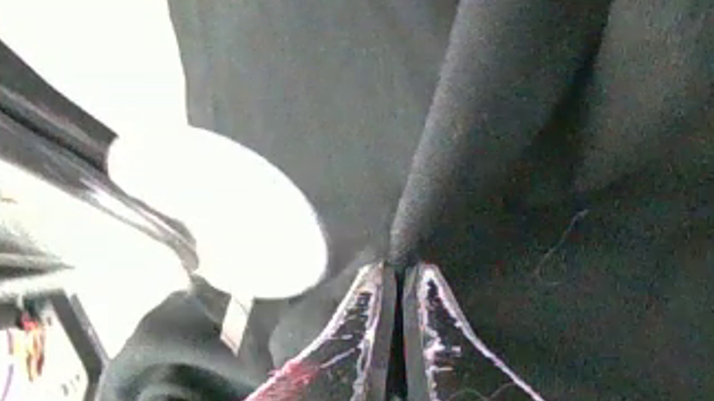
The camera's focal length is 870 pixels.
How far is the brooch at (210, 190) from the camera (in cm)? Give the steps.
True span ~ 4.1 cm
Edges: (161, 131), (299, 294)
Span in the image = sqrt((299 - 161)**2 + (294 - 131)**2) = 214 px
Distance from the camera = focal length * true span / span in the image = 870 * 4.1 / 214 = 16.7 cm
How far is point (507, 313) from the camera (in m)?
0.188
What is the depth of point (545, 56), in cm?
17.4
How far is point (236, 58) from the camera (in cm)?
30.2
